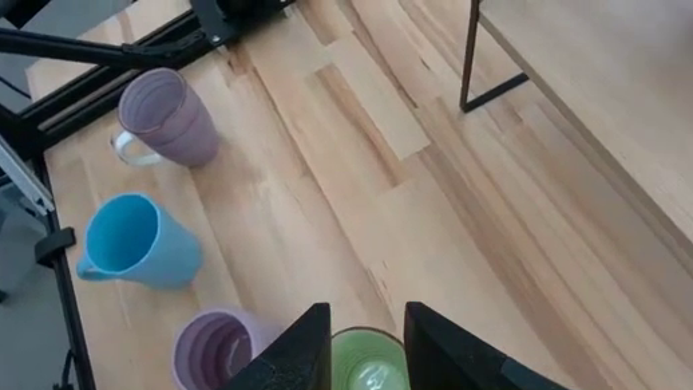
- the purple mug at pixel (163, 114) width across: 100mm
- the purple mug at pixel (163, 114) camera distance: 500mm
